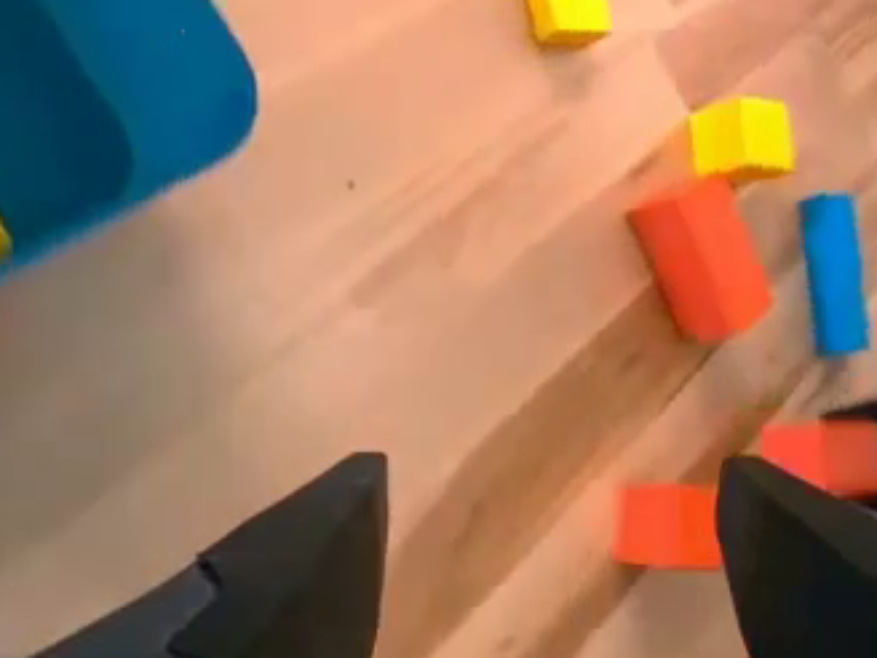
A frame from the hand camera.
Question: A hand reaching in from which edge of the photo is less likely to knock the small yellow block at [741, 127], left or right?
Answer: left

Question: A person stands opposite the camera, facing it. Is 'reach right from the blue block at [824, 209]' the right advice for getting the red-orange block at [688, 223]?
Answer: yes

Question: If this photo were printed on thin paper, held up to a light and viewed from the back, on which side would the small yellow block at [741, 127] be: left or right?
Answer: left

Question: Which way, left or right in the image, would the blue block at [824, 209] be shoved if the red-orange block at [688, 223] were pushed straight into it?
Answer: right

